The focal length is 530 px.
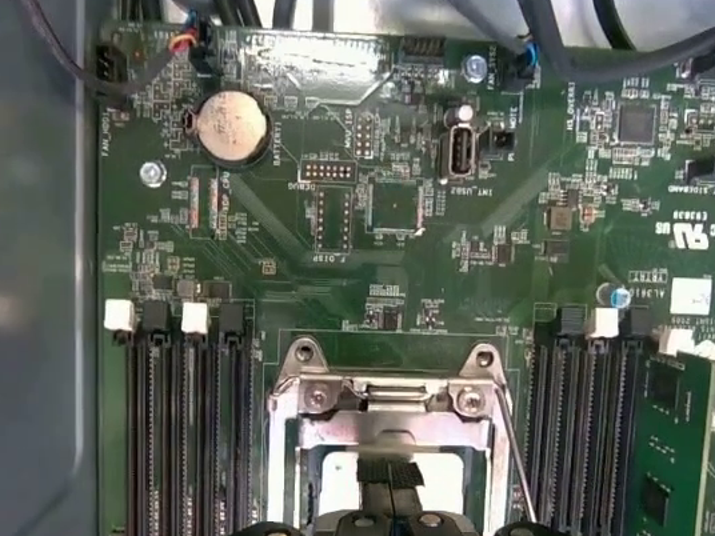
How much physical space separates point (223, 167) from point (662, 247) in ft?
0.46

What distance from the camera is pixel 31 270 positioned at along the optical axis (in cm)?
13.0

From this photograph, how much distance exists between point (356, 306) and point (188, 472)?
2.92 inches

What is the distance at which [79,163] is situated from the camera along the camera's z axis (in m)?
0.15

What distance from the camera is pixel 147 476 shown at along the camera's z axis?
162 millimetres

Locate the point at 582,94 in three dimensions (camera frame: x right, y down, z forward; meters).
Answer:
(0.070, -0.054, 0.164)

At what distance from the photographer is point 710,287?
0.17 meters

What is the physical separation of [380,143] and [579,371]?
95mm

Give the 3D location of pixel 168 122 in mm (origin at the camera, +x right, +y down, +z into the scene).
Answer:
(-57, -44, 159)

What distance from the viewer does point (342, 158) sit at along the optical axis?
0.531ft

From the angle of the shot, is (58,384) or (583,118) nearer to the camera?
(58,384)

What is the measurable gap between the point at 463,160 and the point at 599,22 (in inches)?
2.99

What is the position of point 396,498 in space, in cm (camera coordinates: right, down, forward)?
(1.0, 5.9, 13.4)

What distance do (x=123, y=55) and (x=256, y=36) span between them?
0.04 metres

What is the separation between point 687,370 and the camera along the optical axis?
0.473 feet

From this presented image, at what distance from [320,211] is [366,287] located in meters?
0.03

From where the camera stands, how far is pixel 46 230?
137 mm

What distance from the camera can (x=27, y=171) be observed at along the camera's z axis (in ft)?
0.42

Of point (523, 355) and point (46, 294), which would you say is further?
point (523, 355)

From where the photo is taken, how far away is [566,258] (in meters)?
0.17
